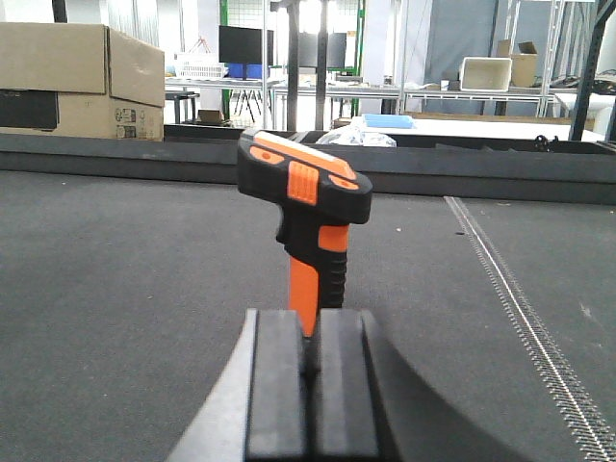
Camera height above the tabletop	243mm
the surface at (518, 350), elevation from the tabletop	0mm
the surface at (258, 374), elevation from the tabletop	186mm
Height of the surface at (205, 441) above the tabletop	186mm
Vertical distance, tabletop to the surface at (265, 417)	185mm
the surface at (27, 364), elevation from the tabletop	0mm
